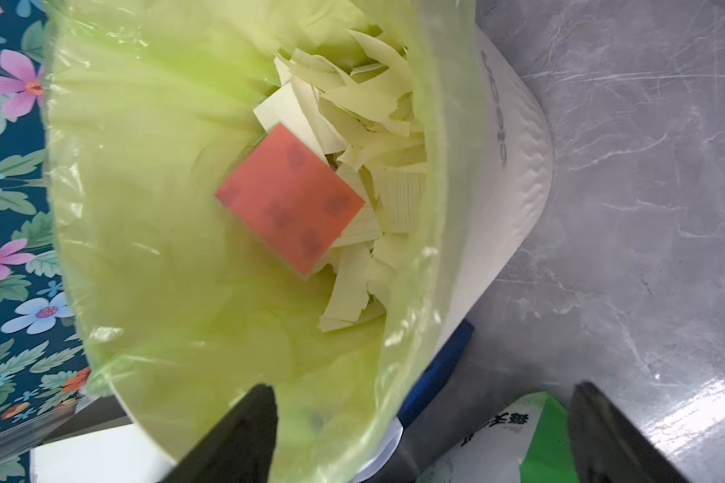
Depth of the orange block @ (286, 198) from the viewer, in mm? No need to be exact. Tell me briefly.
303 mm or so.
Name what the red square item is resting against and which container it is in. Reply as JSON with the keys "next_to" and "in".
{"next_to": "torn paper pieces", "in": "lined bin"}
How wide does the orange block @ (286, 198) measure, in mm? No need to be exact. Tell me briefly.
About 93 mm across.
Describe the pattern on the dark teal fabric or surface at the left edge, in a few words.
colorful flowers and leaves
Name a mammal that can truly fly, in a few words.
a bat
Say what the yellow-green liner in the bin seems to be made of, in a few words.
thin translucent plastic
